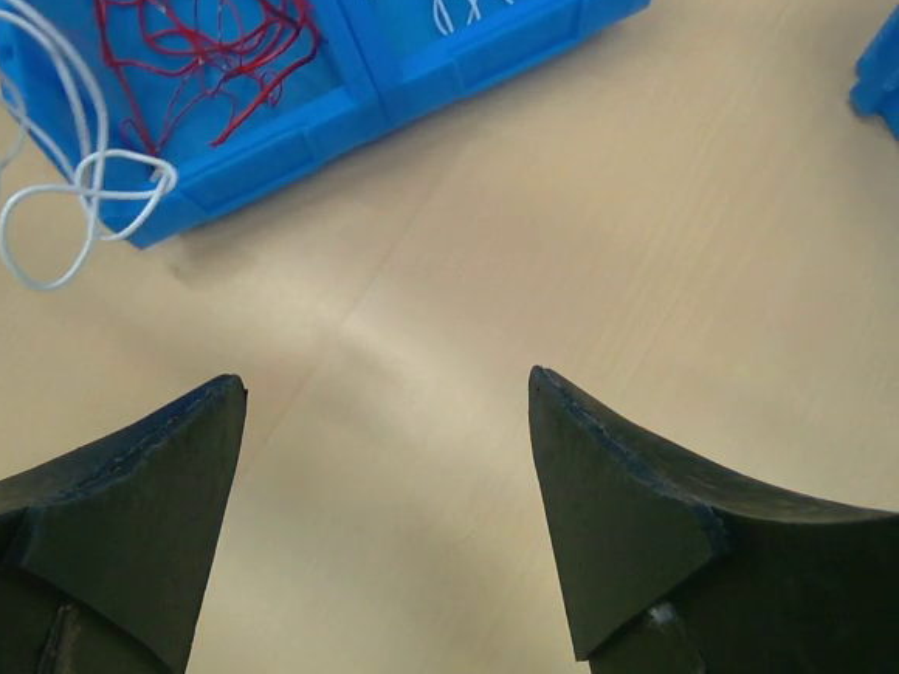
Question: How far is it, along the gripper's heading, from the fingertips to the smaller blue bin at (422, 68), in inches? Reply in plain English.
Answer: In the pointing direction, the distance still to close between the jaws and the smaller blue bin at (422, 68) is 7.8 inches.

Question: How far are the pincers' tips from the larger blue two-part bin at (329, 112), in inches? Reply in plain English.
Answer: Straight-line range from the fingertips to the larger blue two-part bin at (329, 112): 7.5 inches.

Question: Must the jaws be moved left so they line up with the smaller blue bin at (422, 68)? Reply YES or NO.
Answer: NO

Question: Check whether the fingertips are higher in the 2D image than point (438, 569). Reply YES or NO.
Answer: YES.

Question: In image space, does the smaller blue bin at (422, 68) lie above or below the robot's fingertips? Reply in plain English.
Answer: The smaller blue bin at (422, 68) appears above the robot's fingertips in the image.

